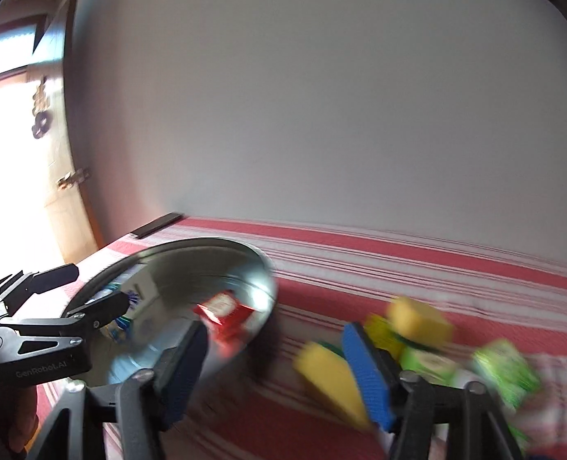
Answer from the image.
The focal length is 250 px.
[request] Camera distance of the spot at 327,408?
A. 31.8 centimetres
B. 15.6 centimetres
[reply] B. 15.6 centimetres
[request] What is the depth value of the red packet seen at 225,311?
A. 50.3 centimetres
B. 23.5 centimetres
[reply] B. 23.5 centimetres
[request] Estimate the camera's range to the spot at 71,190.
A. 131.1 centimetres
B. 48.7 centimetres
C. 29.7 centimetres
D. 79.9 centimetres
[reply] D. 79.9 centimetres
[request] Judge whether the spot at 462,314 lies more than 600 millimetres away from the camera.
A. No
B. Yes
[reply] A. No
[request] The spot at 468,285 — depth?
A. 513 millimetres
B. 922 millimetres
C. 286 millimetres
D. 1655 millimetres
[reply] C. 286 millimetres
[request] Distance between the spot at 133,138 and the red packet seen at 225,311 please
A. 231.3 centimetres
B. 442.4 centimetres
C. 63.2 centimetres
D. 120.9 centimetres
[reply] C. 63.2 centimetres
